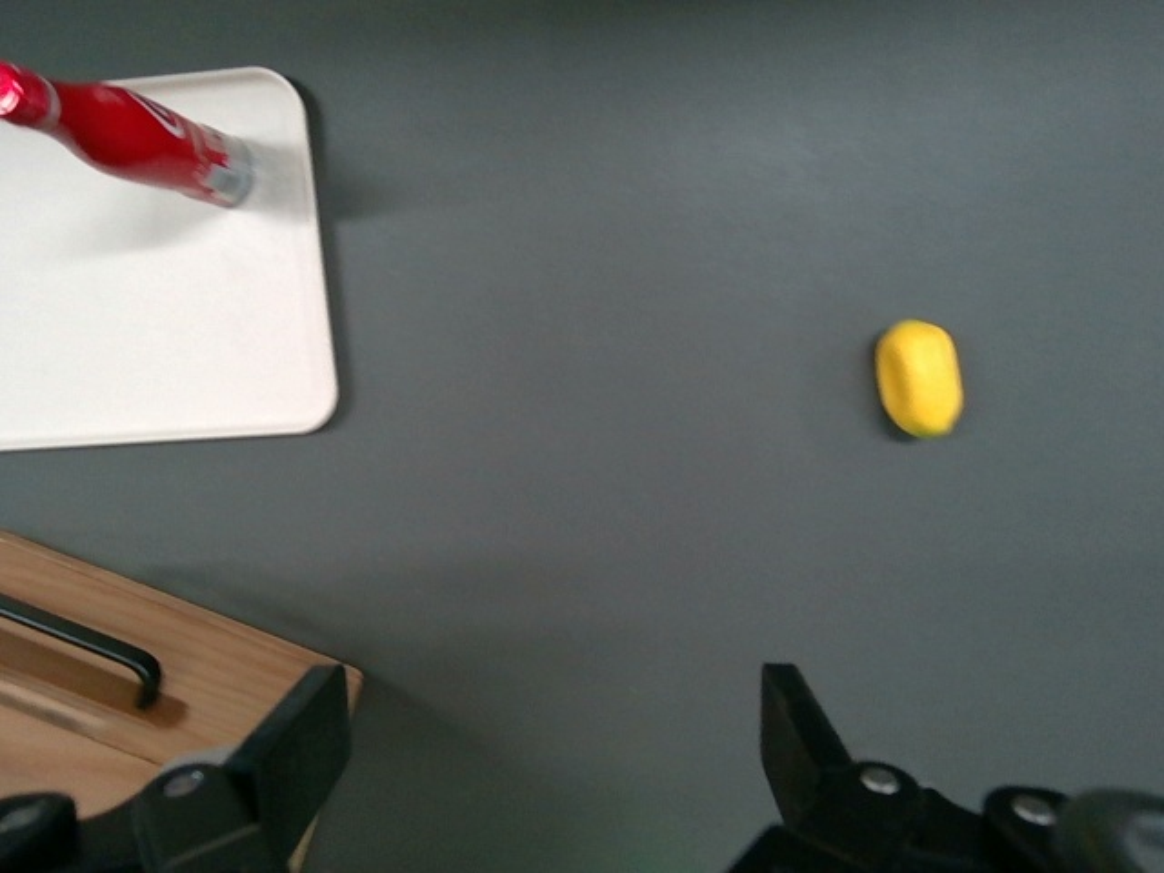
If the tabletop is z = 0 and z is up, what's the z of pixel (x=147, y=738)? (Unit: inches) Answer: 5.5
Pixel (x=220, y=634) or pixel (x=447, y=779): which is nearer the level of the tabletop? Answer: pixel (x=447, y=779)
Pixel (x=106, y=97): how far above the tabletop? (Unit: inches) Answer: 5.1
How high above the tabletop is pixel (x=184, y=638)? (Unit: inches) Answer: 1.8
